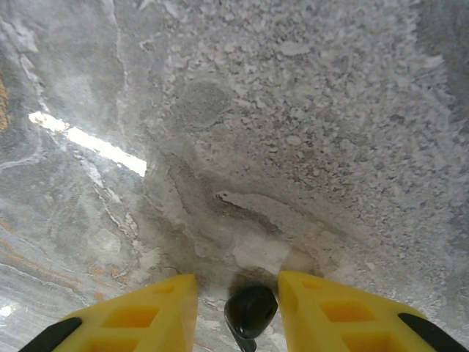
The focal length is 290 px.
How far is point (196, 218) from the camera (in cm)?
8.2
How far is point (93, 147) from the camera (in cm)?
7.3
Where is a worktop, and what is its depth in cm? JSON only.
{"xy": [293, 110], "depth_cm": 6.6}
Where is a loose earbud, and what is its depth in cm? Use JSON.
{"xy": [250, 309], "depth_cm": 9.0}
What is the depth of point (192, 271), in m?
0.09
